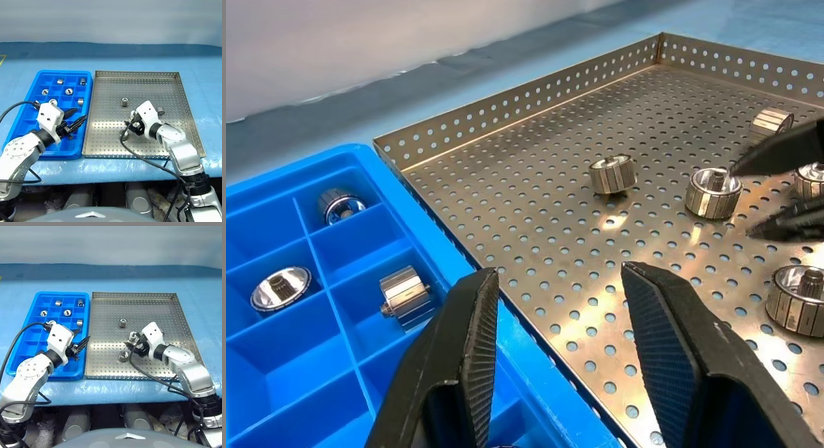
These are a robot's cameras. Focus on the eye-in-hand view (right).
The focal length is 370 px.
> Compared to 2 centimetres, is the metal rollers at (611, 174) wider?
yes
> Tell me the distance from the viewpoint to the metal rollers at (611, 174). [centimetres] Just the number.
30.1
